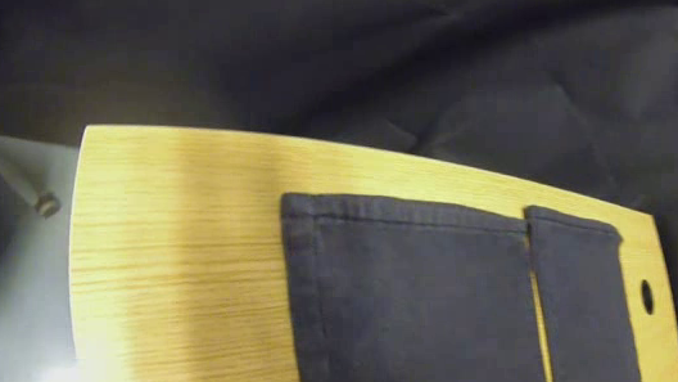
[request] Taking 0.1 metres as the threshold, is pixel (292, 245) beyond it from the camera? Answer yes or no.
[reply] yes
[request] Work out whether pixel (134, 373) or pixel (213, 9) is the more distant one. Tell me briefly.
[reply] Pixel (213, 9).
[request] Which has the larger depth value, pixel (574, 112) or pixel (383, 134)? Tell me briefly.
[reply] Pixel (383, 134) sits farther back.
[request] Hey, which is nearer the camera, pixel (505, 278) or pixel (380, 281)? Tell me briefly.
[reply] Pixel (380, 281) is closer to the camera.
